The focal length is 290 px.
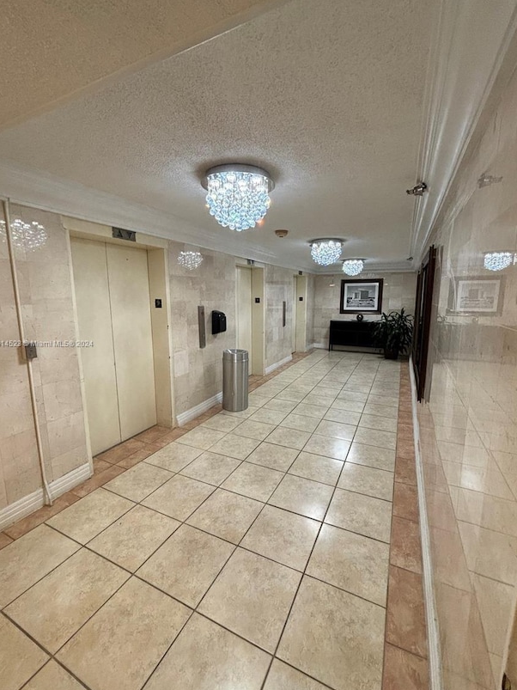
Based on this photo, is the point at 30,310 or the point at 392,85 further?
the point at 30,310

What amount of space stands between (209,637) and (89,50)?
2219mm

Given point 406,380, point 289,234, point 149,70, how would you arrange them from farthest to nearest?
1. point 406,380
2. point 289,234
3. point 149,70

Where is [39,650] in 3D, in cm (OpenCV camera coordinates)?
(-98, 136, 129)

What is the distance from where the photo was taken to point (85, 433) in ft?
8.16

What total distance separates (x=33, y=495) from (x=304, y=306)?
650cm

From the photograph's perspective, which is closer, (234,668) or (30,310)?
(234,668)

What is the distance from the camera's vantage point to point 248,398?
4.28 m

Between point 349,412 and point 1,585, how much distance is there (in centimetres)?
354

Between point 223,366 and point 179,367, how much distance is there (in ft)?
2.09

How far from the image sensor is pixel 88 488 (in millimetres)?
2381

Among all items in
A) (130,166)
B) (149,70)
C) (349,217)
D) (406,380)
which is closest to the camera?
(149,70)

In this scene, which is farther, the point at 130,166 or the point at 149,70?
the point at 130,166

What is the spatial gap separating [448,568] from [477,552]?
0.51m

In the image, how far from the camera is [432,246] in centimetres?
301

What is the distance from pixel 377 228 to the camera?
3.43m

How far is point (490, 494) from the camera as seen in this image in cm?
79

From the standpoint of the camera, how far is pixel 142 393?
11.0 feet

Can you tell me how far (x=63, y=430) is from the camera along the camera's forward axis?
2319 mm

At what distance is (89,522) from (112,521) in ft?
0.52

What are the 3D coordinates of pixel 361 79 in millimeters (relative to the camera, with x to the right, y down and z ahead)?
(377, -976, 1073)

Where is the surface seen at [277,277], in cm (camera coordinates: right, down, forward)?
(39, -137, 590)

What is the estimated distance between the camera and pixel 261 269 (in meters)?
5.27
